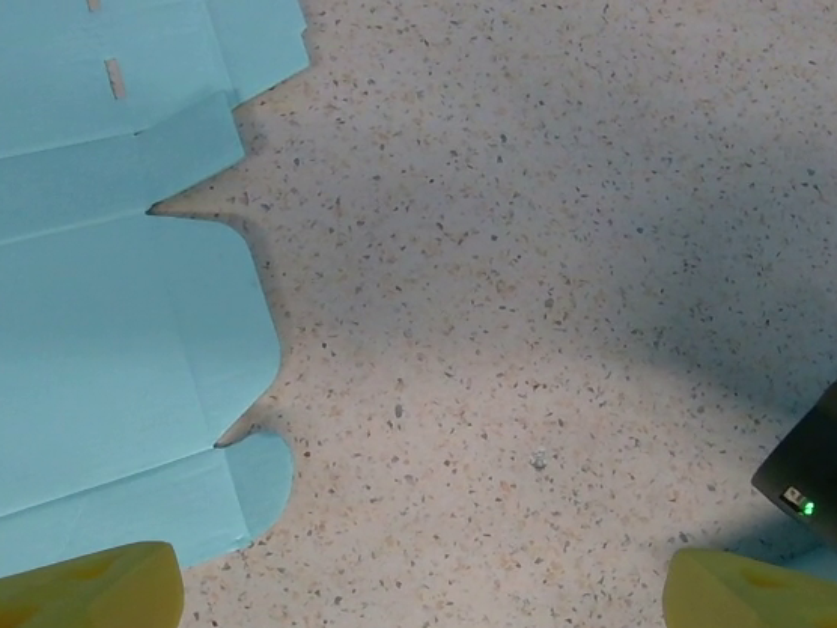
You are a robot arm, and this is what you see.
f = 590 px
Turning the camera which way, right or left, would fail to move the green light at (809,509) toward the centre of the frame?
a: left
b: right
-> a: left
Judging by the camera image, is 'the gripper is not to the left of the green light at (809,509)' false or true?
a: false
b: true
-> a: false
